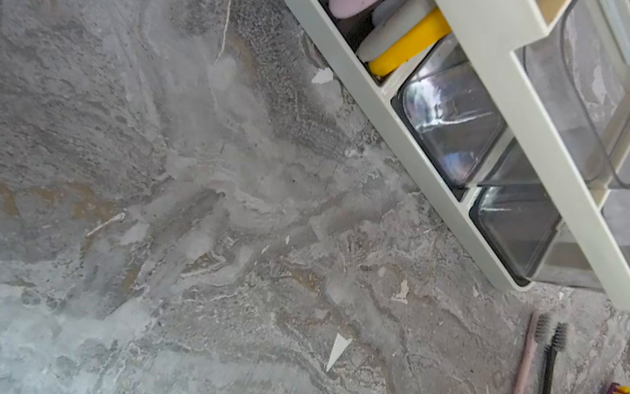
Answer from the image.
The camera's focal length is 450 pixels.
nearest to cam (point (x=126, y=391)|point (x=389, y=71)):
point (x=126, y=391)
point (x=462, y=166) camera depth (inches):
9.6
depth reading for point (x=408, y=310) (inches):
9.9
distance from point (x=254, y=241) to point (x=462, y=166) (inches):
4.7
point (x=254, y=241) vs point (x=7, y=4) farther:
point (x=254, y=241)
